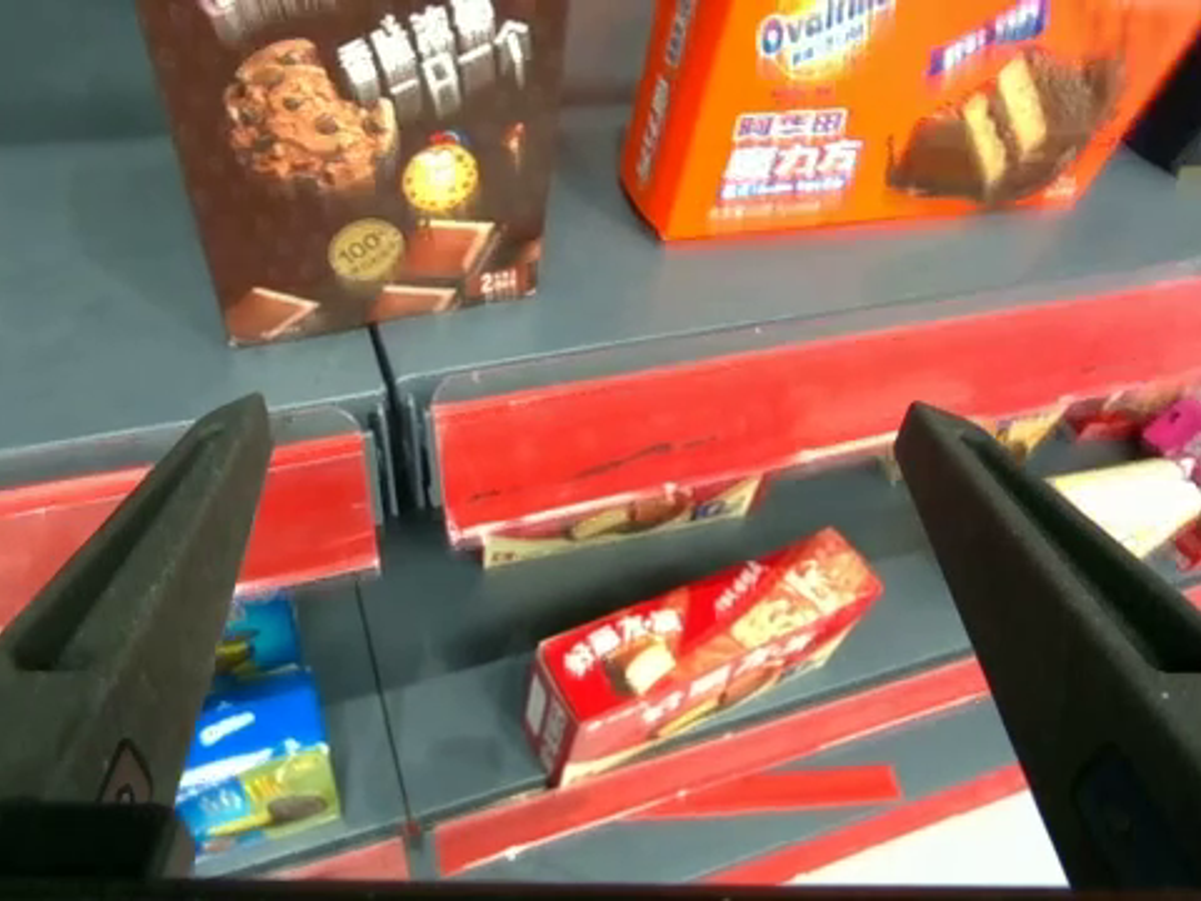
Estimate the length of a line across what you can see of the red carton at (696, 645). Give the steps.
Actual size ~ 24.4 cm
Endpoints: (527, 727), (867, 563)
Apparent size = sqrt((867 - 527)**2 + (727 - 563)**2) = 377 px
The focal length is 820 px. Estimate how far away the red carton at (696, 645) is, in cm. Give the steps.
Distance = focal length * actual size / apparent size = 820 * 24.4 / 377 = 53.1 cm
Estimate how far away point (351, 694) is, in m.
0.57
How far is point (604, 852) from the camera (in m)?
0.63
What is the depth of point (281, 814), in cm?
47.7
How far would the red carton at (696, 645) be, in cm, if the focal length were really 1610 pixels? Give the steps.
Distance = focal length * actual size / apparent size = 1610 * 24.4 / 377 = 104.2 cm
